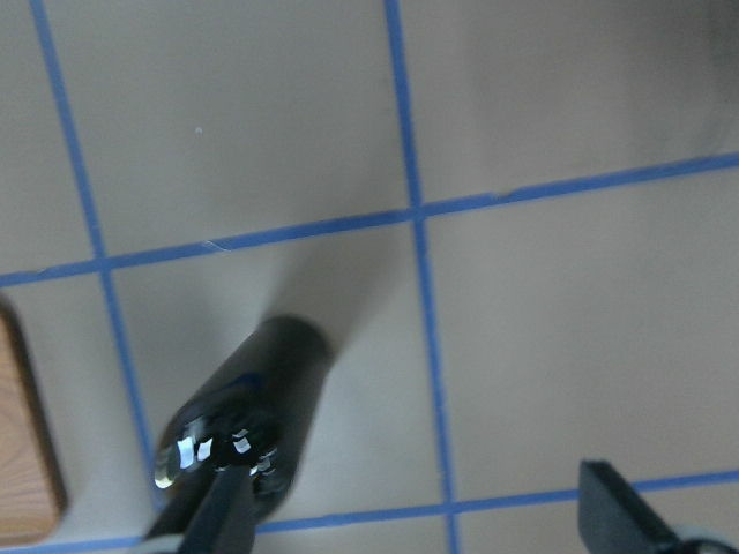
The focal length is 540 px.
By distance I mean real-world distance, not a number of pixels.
Input: Please compute the straight-line distance between point 629,289 and point 470,161. Roughly is fine.
Output: 15 centimetres
Input: Find the depth of point 27,125. Roughly is fine.
Output: 39 centimetres
Input: From the camera's point of view, is point 151,321 more than 20 centimetres away? Yes or no?
Output: Yes
Input: What distance separates point 629,289 from the camera? Roughly is fine.
Output: 39 centimetres
Input: How far into the scene is point 216,159, counting from the camera? Roughly is fine.
Output: 39 centimetres
Input: Is distance camera to point 470,161 smaller than 30 centimetres? Yes or no?
Output: No
Input: How far apart, point to point, are point 151,321 and point 352,158? Roughly is fine.
Output: 20 centimetres
Input: how far is it point 216,159 to point 120,242
Roughly is fine.
Output: 10 centimetres
